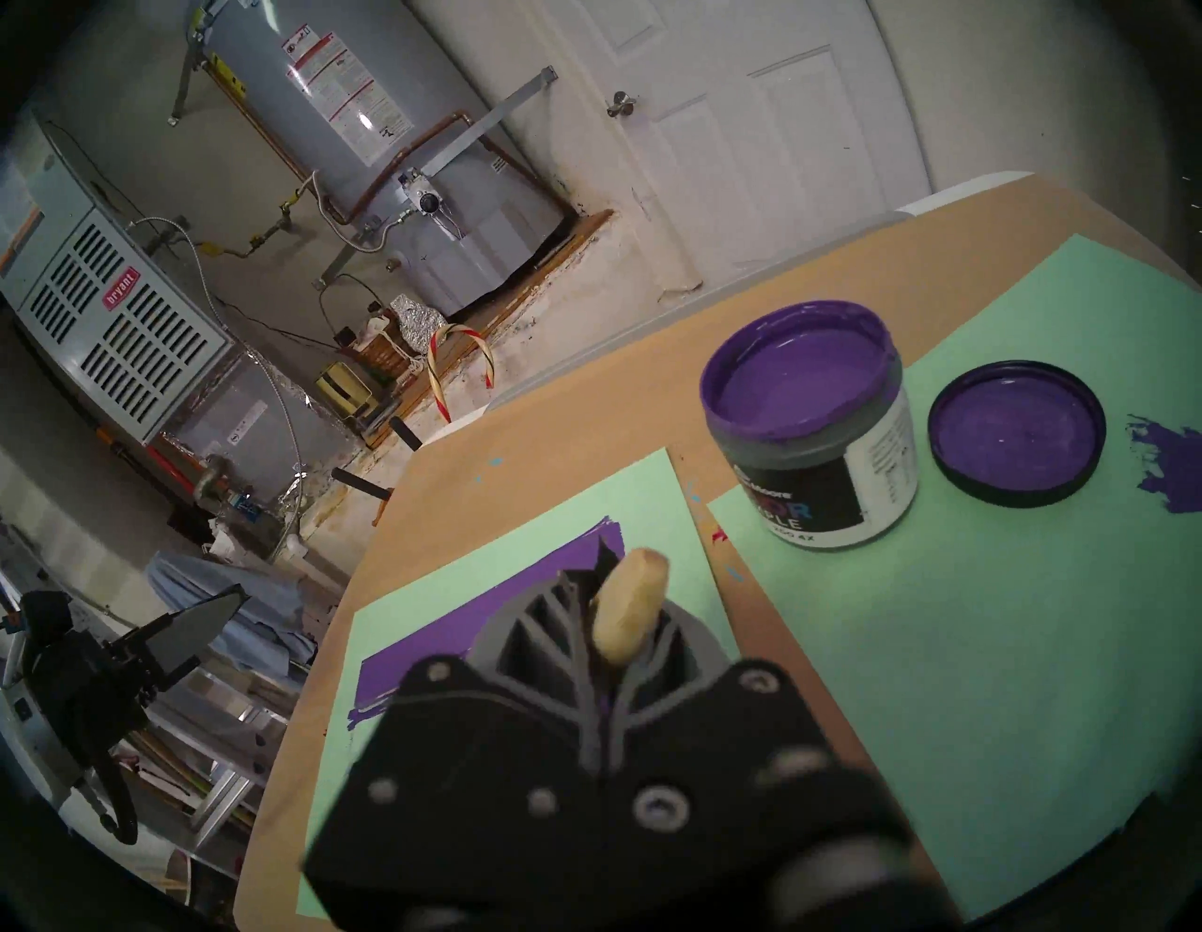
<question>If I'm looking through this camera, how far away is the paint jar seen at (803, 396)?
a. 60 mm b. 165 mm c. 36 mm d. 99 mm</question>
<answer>b. 165 mm</answer>
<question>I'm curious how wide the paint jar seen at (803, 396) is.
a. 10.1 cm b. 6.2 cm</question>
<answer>b. 6.2 cm</answer>
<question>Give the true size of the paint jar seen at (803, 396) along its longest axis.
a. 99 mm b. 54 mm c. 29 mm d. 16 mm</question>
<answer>a. 99 mm</answer>
